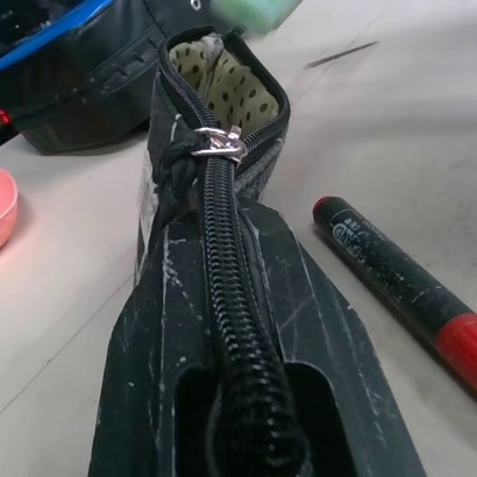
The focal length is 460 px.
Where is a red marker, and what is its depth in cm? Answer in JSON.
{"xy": [421, 296], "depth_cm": 16.0}
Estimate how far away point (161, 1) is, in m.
0.423
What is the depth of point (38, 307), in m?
0.274
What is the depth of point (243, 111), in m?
0.149
